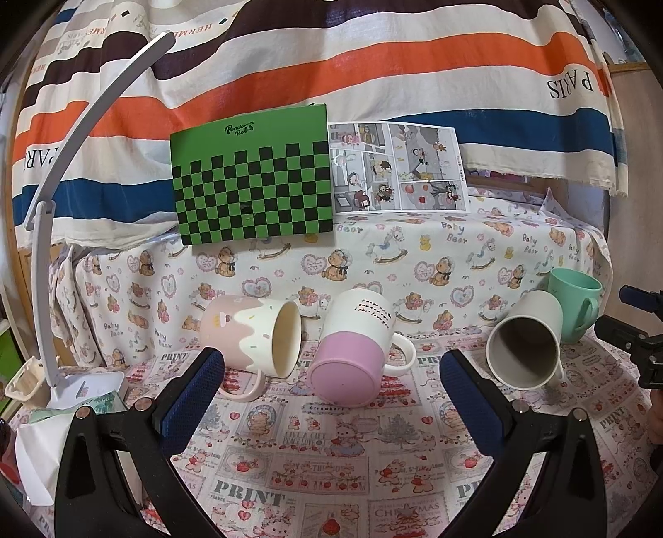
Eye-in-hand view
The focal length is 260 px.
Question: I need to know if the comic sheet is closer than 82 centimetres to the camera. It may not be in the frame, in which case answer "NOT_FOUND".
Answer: Yes.

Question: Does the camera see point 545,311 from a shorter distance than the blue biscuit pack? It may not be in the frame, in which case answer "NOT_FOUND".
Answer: NOT_FOUND

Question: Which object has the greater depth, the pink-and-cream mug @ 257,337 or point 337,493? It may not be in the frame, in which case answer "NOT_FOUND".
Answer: The pink-and-cream mug @ 257,337.

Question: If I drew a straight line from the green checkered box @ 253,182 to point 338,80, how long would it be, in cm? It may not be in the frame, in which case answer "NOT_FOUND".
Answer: 25.4 centimetres.

